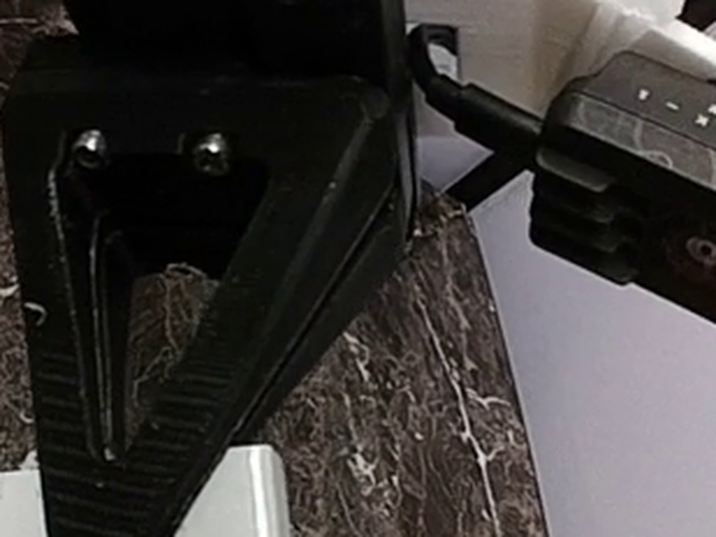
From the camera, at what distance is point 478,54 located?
0.458ft

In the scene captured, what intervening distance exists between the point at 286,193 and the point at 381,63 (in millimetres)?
24

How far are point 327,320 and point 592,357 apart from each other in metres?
0.716

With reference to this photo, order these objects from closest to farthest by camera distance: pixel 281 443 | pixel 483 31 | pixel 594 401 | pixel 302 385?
pixel 483 31 → pixel 281 443 → pixel 302 385 → pixel 594 401

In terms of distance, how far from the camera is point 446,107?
0.463 feet

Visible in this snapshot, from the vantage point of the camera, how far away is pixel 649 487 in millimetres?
691

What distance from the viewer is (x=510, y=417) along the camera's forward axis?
0.777 m

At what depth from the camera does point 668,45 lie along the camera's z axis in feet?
0.391

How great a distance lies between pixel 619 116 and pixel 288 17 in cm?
5.1

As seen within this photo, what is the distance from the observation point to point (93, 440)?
0.110 metres

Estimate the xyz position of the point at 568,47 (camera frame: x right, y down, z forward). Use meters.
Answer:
(0.037, -0.038, 0.132)

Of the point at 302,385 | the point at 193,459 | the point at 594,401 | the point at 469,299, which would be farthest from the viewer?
the point at 469,299

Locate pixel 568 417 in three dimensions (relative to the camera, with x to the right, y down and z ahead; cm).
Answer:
(21.8, 15.1, 78.9)

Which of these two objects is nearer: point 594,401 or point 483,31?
point 483,31

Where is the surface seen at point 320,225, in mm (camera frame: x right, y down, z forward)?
(-5, -6, 113)

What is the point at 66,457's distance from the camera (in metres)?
0.109

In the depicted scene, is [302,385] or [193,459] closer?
[193,459]

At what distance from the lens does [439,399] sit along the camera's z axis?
699 mm

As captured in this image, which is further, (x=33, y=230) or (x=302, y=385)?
(x=302, y=385)

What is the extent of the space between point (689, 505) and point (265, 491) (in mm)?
655

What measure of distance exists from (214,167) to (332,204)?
0.064 ft

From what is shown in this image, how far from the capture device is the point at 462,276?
862 millimetres
